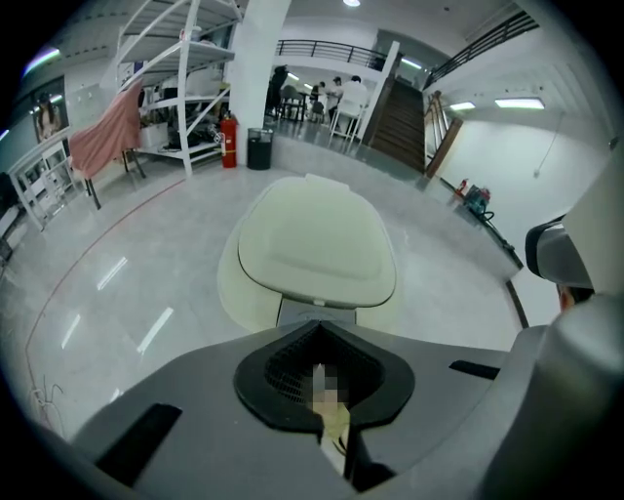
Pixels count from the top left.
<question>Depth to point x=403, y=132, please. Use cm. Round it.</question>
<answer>I'd say 240 cm.</answer>
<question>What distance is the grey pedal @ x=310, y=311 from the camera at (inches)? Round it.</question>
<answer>Somewhere near 4 in.</answer>
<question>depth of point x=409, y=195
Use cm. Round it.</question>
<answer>It's about 108 cm away.</answer>
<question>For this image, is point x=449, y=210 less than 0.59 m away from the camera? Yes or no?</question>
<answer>no</answer>
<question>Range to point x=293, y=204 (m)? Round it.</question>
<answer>0.18 m from the camera.</answer>
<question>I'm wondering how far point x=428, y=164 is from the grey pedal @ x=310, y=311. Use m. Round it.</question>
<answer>approx 3.35 m</answer>
